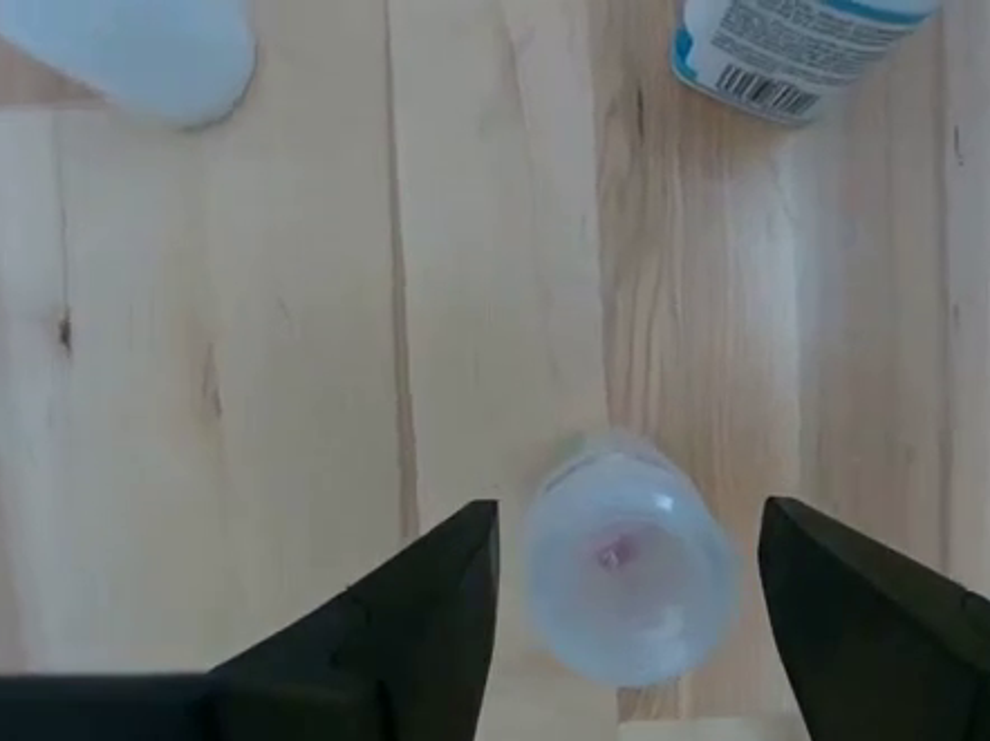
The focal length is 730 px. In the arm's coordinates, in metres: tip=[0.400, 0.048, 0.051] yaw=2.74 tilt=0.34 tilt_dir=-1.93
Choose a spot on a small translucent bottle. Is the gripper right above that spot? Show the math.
Small translucent bottle: at (621, 567)
Spot straight below the gripper: (631, 528)
Offset right in the picture: about -0.001 m
Offset up in the picture: about -0.005 m
Picture right, in the arm's axes = (cos(yaw), sin(yaw)) = (cos(2.74), sin(2.74)) = (-0.920, 0.391)
Picture up, in the arm's axes = (-sin(yaw), cos(yaw)) = (-0.391, -0.920)
Move = offset right * picture right + offset up * picture up = -0.001 * (-0.920, 0.391) + (-0.005) * (-0.391, -0.920) = (0.003, 0.004) m
Target = tip + move = (0.400, 0.048) + (0.003, 0.004) = (0.403, 0.052) m
Length of the move = sqrt(0.003^2 + 0.004^2) = 0.005 m
Lined up (within 0.02 m)? 0.005 < 0.02, so yes
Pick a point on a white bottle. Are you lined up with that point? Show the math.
White bottle: at (110, 52)
Spot straight below the gripper: (631, 528)
Offset right in the picture: about -0.085 m
Offset up in the picture: about 0.077 m
Picture right, in the arm's axes = (cos(yaw), sin(yaw)) = (cos(2.74), sin(2.74)) = (-0.920, 0.391)
Picture up, in the arm's axes = (-sin(yaw), cos(yaw)) = (-0.391, -0.920)
Move = offset right * picture right + offset up * picture up = -0.085 * (-0.920, 0.391) + 0.077 * (-0.391, -0.920) = (0.048, -0.104) m
Target = tip + move = (0.400, 0.048) + (0.048, -0.104) = (0.448, -0.056) m
Length of the move = sqrt(0.048^2 + (-0.104)^2) = 0.115 m
Lined up (within 0.02 m)? 0.115 >= 0.02, so no
